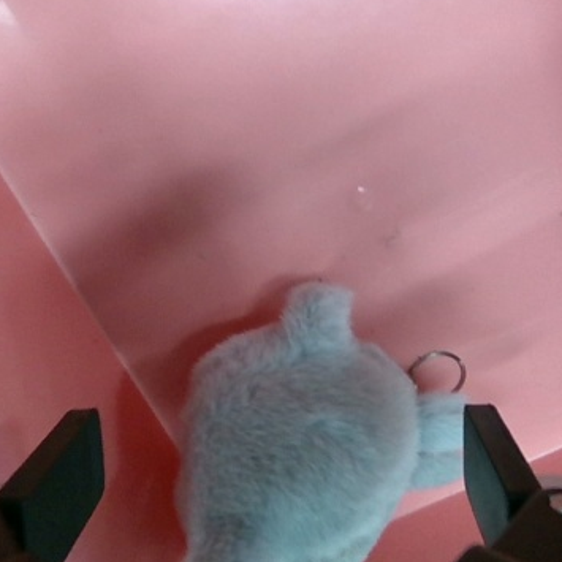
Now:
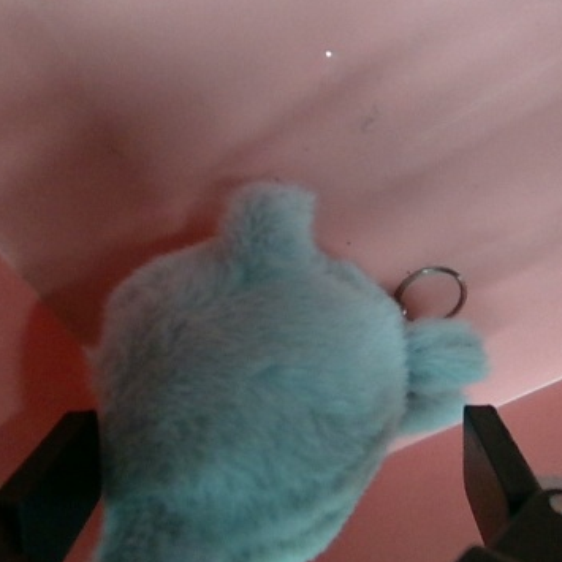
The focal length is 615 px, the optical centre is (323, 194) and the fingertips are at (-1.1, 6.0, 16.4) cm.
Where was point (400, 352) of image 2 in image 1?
[414, 416]
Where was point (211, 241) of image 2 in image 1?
[276, 324]
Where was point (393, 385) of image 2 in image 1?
[409, 441]
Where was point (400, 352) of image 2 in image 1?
[414, 416]
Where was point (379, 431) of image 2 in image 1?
[398, 475]
